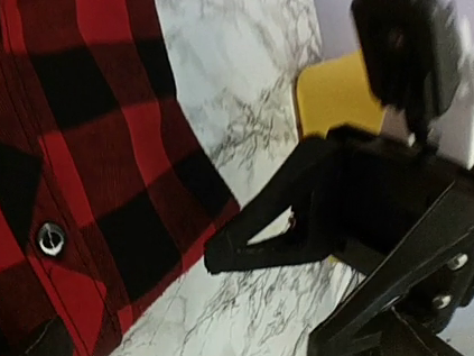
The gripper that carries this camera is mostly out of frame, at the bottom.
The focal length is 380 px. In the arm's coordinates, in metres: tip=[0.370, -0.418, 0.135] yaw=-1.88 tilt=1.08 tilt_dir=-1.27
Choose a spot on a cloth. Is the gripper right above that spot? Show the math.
Cloth: pixel (18, 108)
Going straight down, the gripper lands at: (73, 296)
Offset right in the image: about -0.016 m
Offset up in the image: about 0.074 m
Image right, in the arm's axes = (cos(yaw), sin(yaw)) = (cos(-1.88), sin(-1.88)) = (-0.304, -0.953)
Image up, in the arm's axes = (-sin(yaw), cos(yaw)) = (0.953, -0.304)
Move = offset right * image right + offset up * image up = -0.016 * (-0.304, -0.953) + 0.074 * (0.953, -0.304) = (0.075, -0.007) m
Goal = tip + move = (0.370, -0.418) + (0.075, -0.007) = (0.445, -0.425) m
Distance to move = sqrt(0.075^2 + (-0.007)^2) = 0.075 m
Lined up (within 0.02 m)? 0.075 >= 0.02, so no
